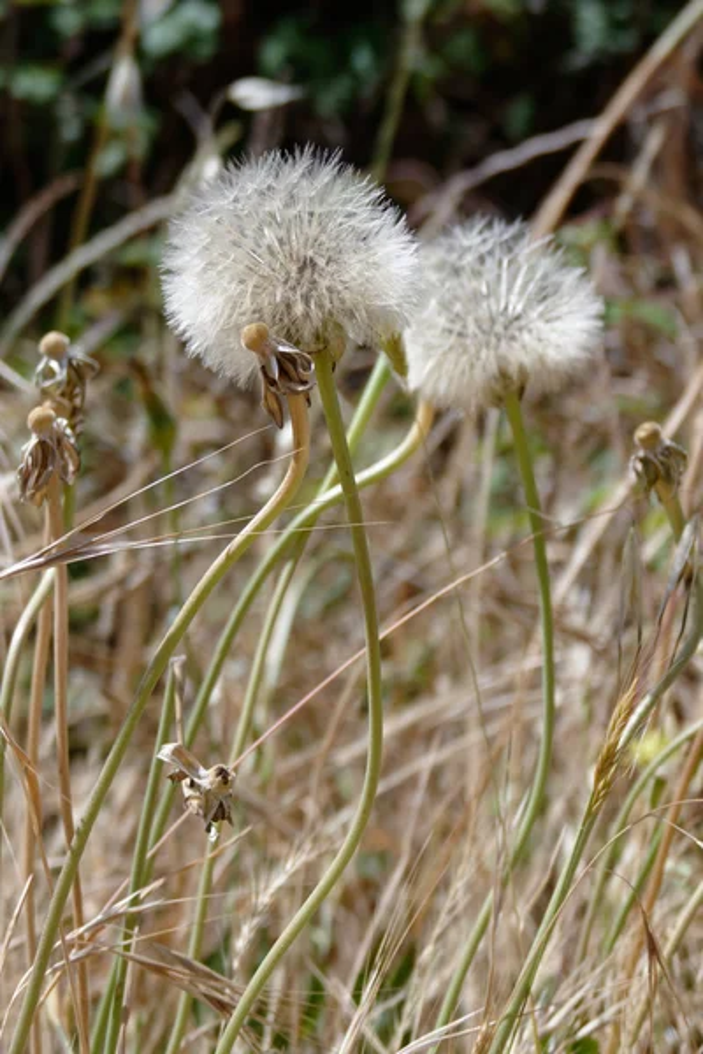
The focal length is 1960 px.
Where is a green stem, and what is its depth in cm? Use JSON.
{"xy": [259, 657], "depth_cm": 41.7}
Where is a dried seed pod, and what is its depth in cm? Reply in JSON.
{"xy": [278, 368], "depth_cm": 31.5}
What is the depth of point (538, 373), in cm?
40.1
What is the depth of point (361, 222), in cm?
34.4
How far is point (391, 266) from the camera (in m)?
0.336
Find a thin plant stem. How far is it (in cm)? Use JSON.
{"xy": [375, 714], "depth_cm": 32.6}
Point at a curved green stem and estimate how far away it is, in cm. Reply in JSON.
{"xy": [547, 710], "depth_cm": 37.8}
